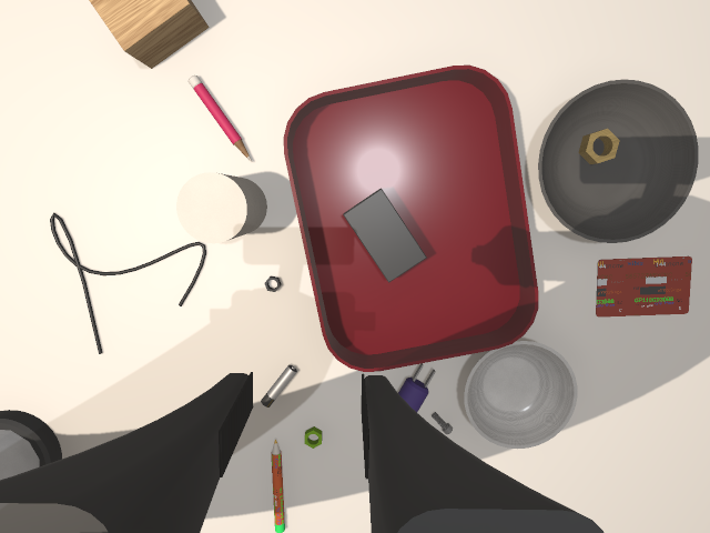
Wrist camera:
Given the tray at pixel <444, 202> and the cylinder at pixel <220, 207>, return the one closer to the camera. The cylinder.
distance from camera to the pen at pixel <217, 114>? Roughly 40.5 centimeters.
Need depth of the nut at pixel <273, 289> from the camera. Roughly 43.1 centimeters.
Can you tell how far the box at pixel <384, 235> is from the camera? Roughly 39.6 centimeters.
